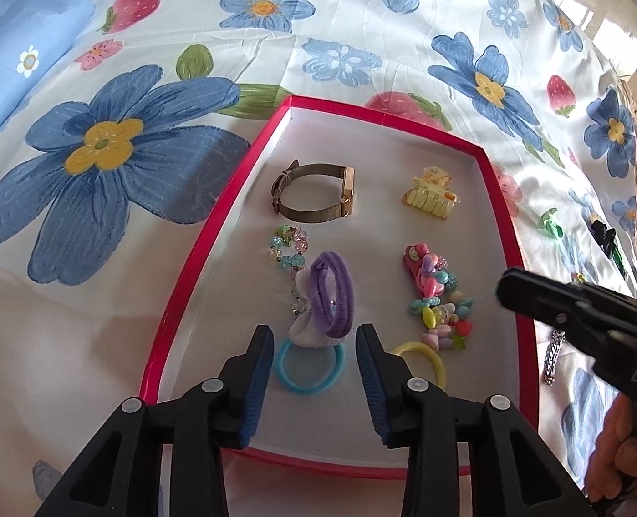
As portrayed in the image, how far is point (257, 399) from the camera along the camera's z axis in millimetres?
80

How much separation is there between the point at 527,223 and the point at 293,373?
0.285 meters

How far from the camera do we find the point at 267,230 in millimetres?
185

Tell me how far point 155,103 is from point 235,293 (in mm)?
223

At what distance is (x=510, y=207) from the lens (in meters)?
0.254

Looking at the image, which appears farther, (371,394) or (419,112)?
(419,112)

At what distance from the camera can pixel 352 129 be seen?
0.847 feet

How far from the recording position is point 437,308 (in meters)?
0.161

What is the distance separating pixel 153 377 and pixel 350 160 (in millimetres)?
219

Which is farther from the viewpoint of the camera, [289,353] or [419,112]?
[419,112]

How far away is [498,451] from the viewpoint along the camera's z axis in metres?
0.046

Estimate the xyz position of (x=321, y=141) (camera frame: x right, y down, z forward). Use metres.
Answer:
(0.003, -0.108, 0.244)

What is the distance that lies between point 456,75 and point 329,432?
555mm

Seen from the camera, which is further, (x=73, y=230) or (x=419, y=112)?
(x=419, y=112)

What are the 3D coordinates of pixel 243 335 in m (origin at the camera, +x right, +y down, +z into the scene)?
(-0.041, 0.042, 0.146)

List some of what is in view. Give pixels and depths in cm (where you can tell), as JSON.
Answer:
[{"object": "yellow hair tie", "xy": [424, 357]}, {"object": "blue hair tie", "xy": [310, 371]}, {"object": "red-rimmed tray", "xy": [182, 278], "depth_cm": 13.3}, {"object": "mesh-band watch", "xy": [310, 193]}, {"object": "white bow", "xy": [312, 331], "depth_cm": 13.7}, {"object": "pastel bead bracelet", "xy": [287, 246]}]

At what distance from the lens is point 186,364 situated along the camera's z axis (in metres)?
0.131

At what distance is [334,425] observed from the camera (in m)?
0.127
